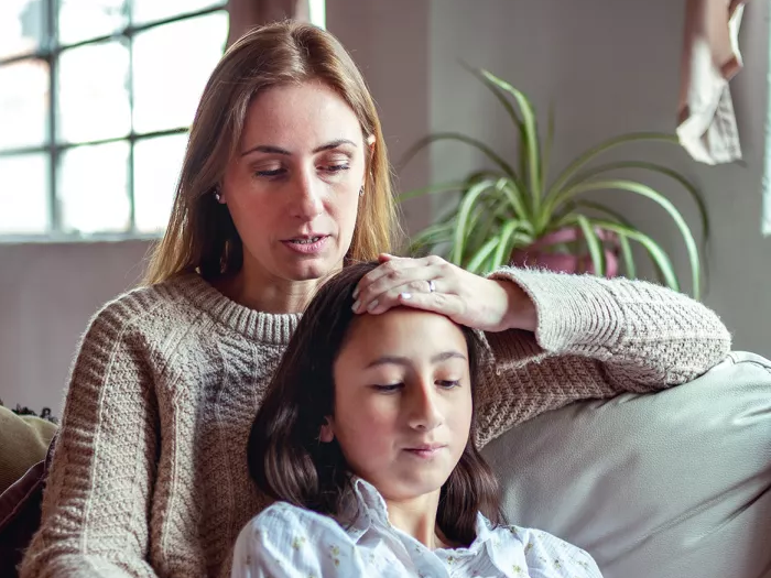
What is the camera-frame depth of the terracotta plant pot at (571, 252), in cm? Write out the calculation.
Edge pixels: (513, 250), (618, 260)
Actual span across the line of sight ≈ 22.6 cm
Apparent span = sqrt((618 - 513)^2 + (260 - 250)^2) = 105 px
Focal length ≈ 1090 px
Distance from the camera = focal length * actual span / apparent span = 1090 * 22.6 / 105 = 234.6 cm
